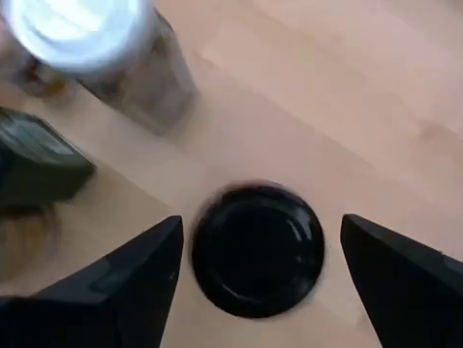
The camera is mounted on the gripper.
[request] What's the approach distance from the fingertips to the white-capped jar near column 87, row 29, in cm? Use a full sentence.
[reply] Projected onto the approach axis, the distance from the fingertips to the white-capped jar near column 87, row 29 comes to 2.4 cm.
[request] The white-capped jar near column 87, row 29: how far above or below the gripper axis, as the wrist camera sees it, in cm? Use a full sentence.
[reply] The vertical component of the white-capped jar near column 87, row 29's offset from the gripper axis, in the wrist image, is 6.5 cm up.
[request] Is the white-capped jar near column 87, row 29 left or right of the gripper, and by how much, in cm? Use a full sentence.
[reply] The sideways correction needed to align the end effector with the white-capped jar near column 87, row 29 is 6.2 cm left.
